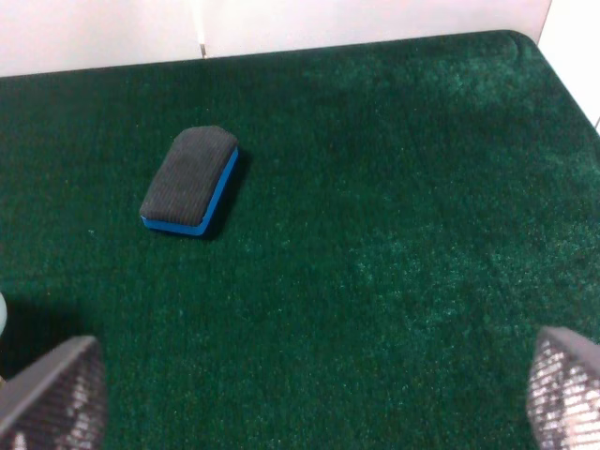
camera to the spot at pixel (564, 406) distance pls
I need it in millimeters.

99 mm.

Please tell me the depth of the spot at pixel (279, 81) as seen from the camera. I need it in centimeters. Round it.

62 cm.

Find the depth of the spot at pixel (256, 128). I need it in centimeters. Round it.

57 cm.

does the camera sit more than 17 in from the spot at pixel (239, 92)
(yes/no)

Yes.

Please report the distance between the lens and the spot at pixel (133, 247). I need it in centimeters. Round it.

48 cm.

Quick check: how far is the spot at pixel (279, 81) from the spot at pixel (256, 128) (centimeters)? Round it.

8 cm.

